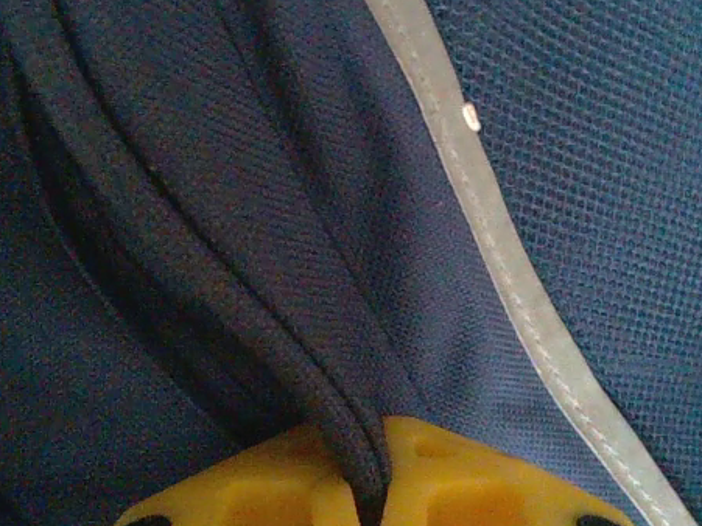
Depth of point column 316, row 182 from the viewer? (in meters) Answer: 0.090 meters
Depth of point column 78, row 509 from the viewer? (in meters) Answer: 0.088 meters
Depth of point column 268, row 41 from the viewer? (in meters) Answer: 0.083 meters
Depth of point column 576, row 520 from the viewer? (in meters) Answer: 0.065 meters
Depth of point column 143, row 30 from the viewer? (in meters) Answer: 0.073 meters
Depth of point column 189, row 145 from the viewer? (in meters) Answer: 0.075 meters
